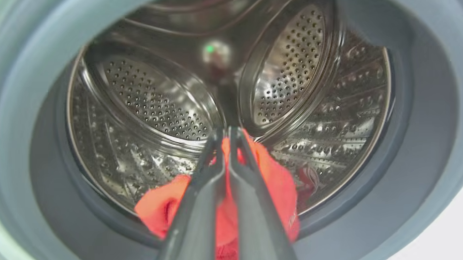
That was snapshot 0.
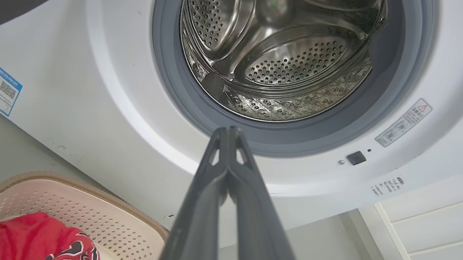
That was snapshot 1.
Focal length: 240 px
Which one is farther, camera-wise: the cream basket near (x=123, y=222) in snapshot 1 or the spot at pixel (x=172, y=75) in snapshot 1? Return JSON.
{"estimate": "cream basket near (x=123, y=222) in snapshot 1"}
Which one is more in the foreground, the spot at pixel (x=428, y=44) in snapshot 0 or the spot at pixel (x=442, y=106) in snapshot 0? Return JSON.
{"estimate": "spot at pixel (x=428, y=44) in snapshot 0"}
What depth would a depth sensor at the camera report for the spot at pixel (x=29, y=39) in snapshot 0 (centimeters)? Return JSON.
{"estimate_cm": 9.7}
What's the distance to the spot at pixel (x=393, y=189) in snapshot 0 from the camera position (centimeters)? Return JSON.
{"estimate_cm": 24.6}
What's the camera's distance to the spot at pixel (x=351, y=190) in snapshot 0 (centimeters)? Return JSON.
{"estimate_cm": 29.5}
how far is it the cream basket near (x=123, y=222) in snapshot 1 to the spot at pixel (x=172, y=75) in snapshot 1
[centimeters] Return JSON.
{"estimate_cm": 27.6}
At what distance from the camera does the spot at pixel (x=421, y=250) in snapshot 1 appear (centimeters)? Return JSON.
{"estimate_cm": 189.4}
